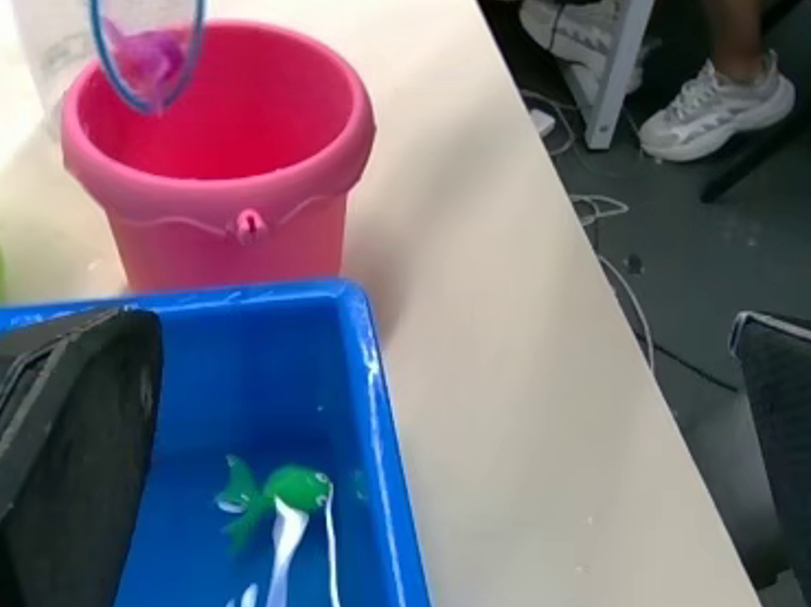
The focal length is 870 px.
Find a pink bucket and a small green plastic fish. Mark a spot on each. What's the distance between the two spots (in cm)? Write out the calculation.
Pink bucket: at (220, 189), depth ≈ 27.1 cm
Small green plastic fish: at (299, 485), depth ≈ 28.8 cm
Gap in the image plane ≈ 9.8 cm
Depth gap = 28.8 - 27.1 = 1.7 cm
Distance = √(gap in the image plane² + depth gap²) = √(9.8² + 1.7²) = 9.9 cm
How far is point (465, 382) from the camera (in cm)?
35.0
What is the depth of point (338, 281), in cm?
27.5
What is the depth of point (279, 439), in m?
0.303
